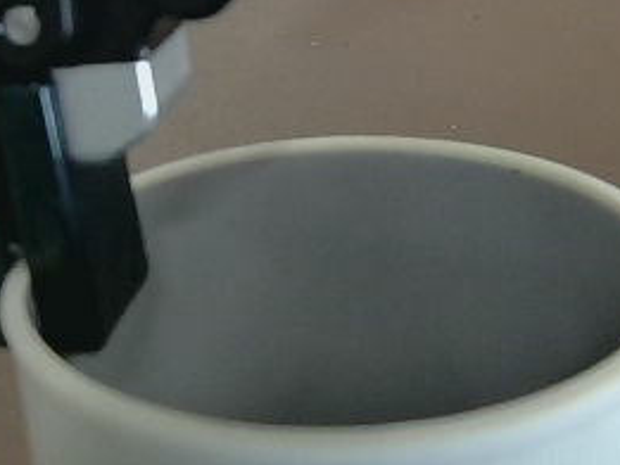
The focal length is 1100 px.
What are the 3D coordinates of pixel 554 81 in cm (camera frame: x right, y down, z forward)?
(12.9, -8.0, 58.6)

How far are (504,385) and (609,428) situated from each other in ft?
0.22

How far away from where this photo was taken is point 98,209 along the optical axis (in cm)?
15.3

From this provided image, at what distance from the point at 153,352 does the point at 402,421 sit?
48 millimetres

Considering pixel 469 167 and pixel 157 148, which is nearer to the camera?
pixel 469 167

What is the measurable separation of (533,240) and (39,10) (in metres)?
0.09

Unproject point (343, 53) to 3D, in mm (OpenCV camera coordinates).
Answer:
(18, -97, 593)

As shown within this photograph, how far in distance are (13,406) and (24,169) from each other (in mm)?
273

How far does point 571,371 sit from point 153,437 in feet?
0.24

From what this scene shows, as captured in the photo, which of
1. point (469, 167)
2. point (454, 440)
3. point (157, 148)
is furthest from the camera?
point (157, 148)

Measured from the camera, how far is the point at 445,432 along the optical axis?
121 millimetres

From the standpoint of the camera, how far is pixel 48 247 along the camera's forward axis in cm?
15.0

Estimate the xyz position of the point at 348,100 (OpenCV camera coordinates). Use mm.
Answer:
(19, -67, 559)

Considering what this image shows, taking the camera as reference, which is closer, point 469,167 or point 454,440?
point 454,440

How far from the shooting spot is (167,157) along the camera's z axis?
1.687 ft

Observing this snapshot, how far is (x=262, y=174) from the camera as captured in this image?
7.70 inches

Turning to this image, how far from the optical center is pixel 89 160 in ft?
0.48

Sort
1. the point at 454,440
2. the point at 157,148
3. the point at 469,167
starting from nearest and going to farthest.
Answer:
the point at 454,440, the point at 469,167, the point at 157,148

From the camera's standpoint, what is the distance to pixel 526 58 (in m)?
0.60

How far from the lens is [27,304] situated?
0.15m

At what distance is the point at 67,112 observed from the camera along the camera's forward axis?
14.3cm
